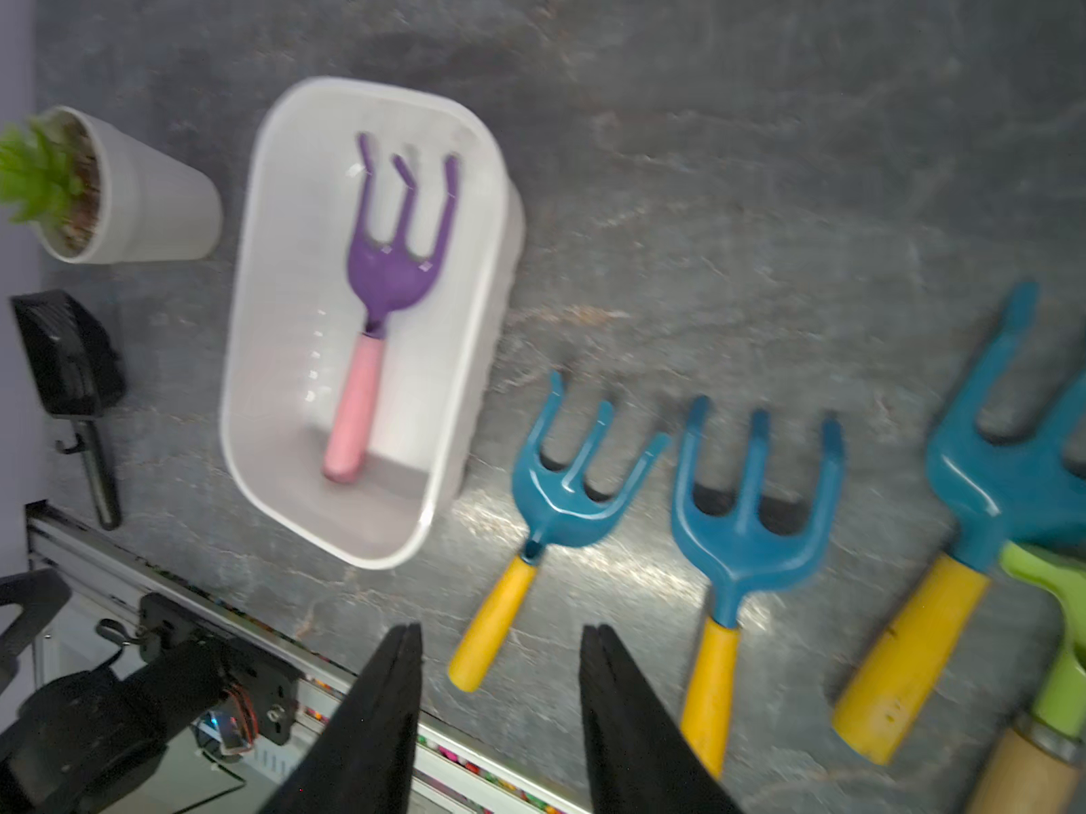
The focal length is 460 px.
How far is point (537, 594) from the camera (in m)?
0.305
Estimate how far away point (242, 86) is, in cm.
34.1
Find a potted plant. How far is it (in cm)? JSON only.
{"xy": [115, 201], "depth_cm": 28.1}
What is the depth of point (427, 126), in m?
0.238
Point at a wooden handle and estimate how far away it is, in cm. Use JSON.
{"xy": [893, 682], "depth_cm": 22.0}
